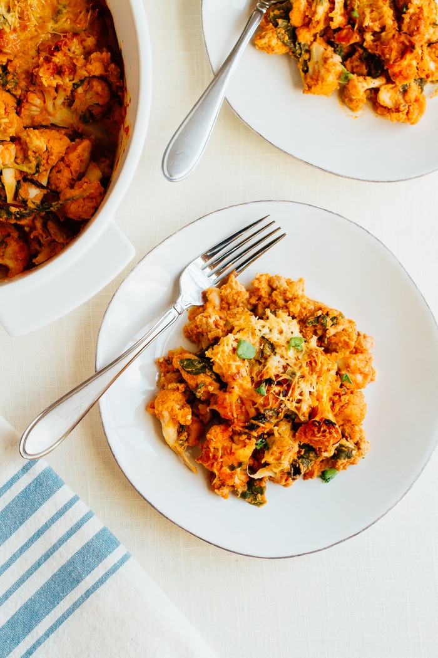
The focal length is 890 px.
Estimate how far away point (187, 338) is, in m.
0.542
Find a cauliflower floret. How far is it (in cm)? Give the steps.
Pixel: (174, 421)
Opposite edges: (164, 390), (194, 472)
Apparent span = √((194 - 164)² + (472 - 390)²) = 87 px
True span ≈ 5.0 cm
Depth = focal length · true span / apparent span = 890 · 5.0 / 87 = 51.1 cm
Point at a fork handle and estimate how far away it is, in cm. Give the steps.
Pixel: (204, 110)
Opposite edges: (168, 179), (264, 2)
Apparent span = √((264 - 168)² + (179 - 2)²) = 201 px
True span ≈ 11.5 cm
Depth = focal length · true span / apparent span = 890 · 11.5 / 201 = 50.9 cm
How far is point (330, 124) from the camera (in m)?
0.541
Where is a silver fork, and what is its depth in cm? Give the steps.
Pixel: (187, 298)
Opposite edges: (22, 454), (272, 221)
Apparent span = √((272 - 22)² + (454 - 221)²) = 342 px
True span ≈ 20.2 cm
Depth = focal length · true span / apparent span = 890 · 20.2 / 342 = 52.6 cm
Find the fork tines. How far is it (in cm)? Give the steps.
Pixel: (241, 248)
Opposite edges: (208, 269), (278, 226)
Apparent span = √((278 - 208)² + (269 - 226)²) = 82 px
True span ≈ 5.0 cm
Depth = focal length · true span / apparent span = 890 · 5.0 / 82 = 54.3 cm
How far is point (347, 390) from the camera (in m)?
0.527
